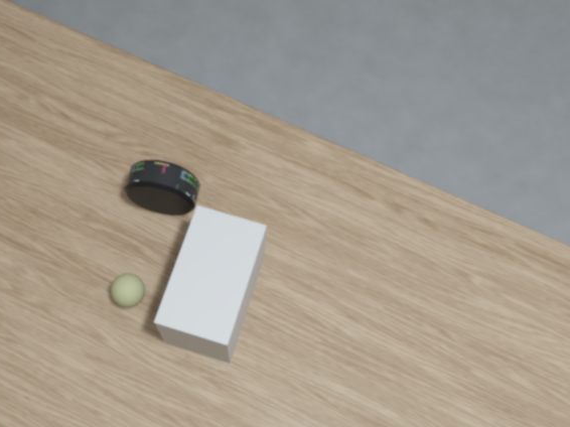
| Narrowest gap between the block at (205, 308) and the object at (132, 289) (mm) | 39 mm |
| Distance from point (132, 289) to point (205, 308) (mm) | 115 mm |
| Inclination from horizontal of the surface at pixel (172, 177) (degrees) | 23° |
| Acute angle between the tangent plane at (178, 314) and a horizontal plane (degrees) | 0° |
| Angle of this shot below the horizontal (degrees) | 67° |
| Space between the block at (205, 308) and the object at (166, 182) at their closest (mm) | 26 mm |
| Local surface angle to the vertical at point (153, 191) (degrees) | 1° |
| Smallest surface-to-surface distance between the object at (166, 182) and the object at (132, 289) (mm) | 87 mm |
